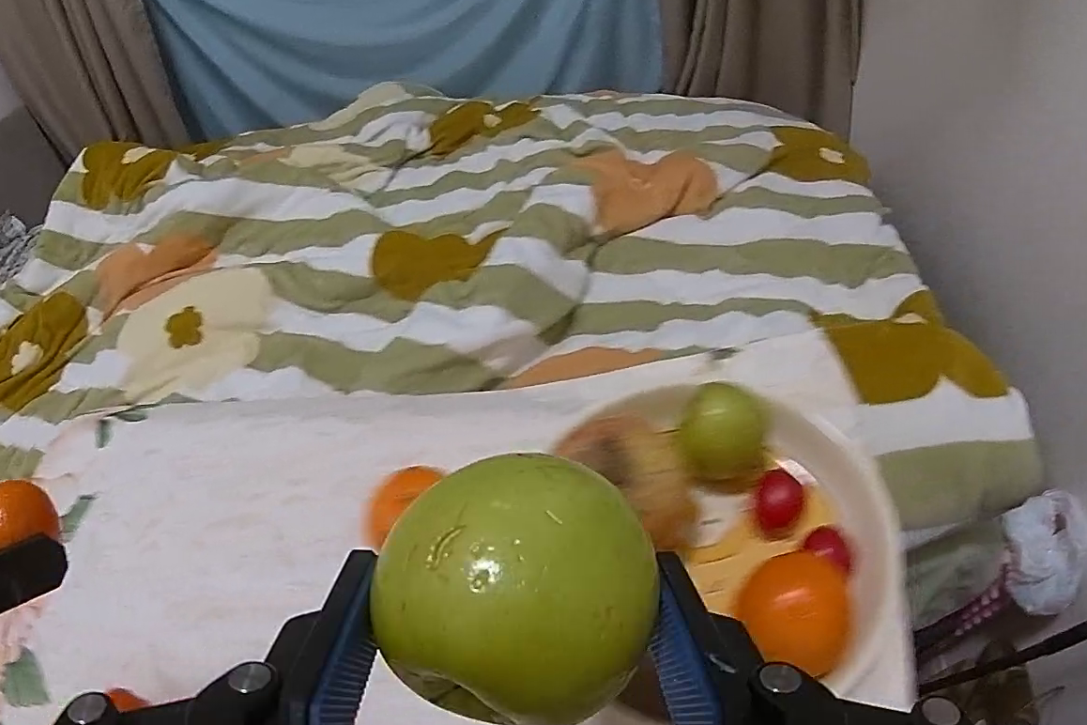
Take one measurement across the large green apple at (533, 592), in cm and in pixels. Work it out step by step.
Actual span ≈ 5.1 cm
Edges: (382, 550), (652, 625)
Span in pixels = √((652 - 382)² + (625 - 550)²) = 280 px
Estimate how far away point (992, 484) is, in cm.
39.1
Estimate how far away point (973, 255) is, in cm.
67.2
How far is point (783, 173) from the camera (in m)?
0.818
